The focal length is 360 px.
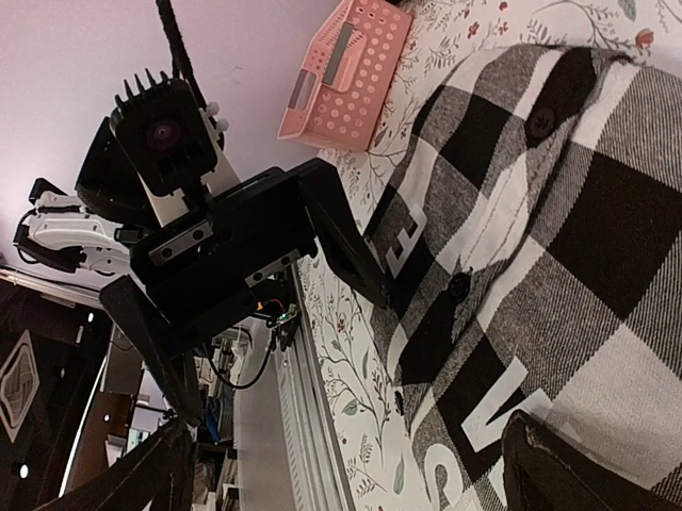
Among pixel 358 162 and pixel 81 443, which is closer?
pixel 358 162

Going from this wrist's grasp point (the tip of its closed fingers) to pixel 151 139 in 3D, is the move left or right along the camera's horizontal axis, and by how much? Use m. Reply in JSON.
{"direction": "left", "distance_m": 0.080}

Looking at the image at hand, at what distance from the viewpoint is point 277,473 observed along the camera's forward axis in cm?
44.7

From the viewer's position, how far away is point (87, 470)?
3.421 metres

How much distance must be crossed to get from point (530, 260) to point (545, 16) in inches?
7.20

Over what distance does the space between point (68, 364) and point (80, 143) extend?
5.054m

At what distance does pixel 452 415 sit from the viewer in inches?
4.82

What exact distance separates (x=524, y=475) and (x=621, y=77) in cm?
12.8

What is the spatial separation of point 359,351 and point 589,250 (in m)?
0.253

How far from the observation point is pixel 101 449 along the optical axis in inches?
146.22

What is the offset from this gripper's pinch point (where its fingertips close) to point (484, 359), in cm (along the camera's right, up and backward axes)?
(4.8, 1.5, -2.3)

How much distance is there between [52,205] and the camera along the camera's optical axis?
32.4cm

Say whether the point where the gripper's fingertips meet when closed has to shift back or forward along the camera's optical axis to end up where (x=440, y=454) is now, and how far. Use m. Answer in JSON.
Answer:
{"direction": "forward", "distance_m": 0.029}

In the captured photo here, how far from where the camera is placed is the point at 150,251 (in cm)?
17.8

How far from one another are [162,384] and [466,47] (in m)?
0.319

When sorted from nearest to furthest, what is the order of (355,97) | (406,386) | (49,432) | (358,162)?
(406,386) → (355,97) → (358,162) → (49,432)

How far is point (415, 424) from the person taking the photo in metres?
0.143

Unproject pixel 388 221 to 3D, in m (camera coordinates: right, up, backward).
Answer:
(0.027, 0.019, -0.215)

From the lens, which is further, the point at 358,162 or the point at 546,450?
the point at 358,162

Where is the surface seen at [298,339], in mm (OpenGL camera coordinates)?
(-63, -123, -509)

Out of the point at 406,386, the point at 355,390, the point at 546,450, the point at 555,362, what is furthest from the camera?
the point at 355,390

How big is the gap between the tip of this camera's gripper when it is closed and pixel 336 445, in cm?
25.6

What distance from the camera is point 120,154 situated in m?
0.201

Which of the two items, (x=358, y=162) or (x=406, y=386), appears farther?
(x=358, y=162)

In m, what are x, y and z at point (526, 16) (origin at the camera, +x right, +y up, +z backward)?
(0.128, 0.165, -0.194)

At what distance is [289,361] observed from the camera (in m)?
0.509

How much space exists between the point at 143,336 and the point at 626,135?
0.644 feet
